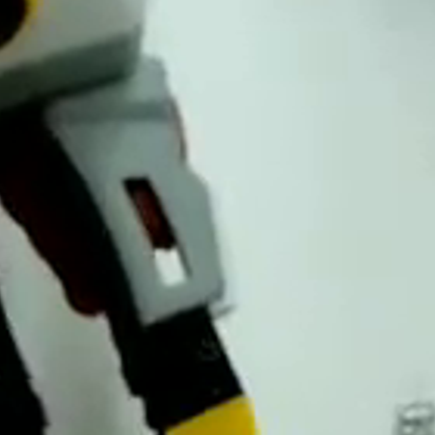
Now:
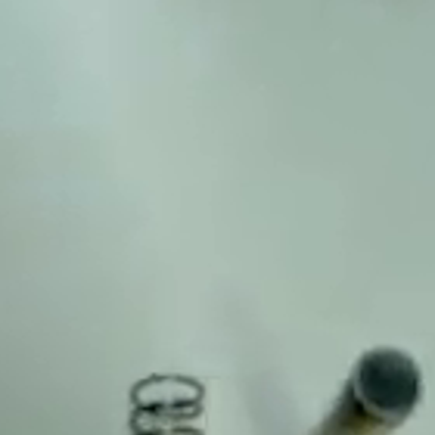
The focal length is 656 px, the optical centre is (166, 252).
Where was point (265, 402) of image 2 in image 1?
[428, 425]
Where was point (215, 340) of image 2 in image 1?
[405, 385]
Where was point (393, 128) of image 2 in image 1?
out of view
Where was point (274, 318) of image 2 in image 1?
out of view
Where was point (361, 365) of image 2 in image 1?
out of view
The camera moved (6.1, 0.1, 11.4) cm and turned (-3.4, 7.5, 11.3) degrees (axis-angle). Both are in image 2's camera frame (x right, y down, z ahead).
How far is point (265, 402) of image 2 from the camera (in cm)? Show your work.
In image 1: (428, 425)
Lens distortion: too large to triangulate
Depth ≈ 15.2 cm
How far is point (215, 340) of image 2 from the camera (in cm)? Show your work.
In image 1: (405, 385)
Lens distortion: too large to triangulate
Depth ≈ 16.2 cm
